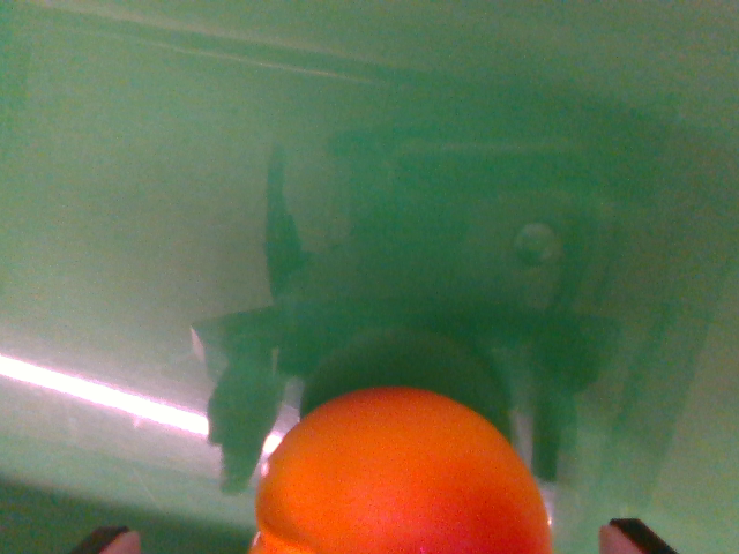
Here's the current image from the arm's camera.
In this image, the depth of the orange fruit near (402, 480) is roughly 5 in.
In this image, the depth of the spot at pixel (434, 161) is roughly 6 in.
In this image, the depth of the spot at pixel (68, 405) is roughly 7 in.
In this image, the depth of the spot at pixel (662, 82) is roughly 6 in.
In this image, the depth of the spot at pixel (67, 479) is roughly 7 in.
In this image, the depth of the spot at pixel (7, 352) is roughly 7 in.
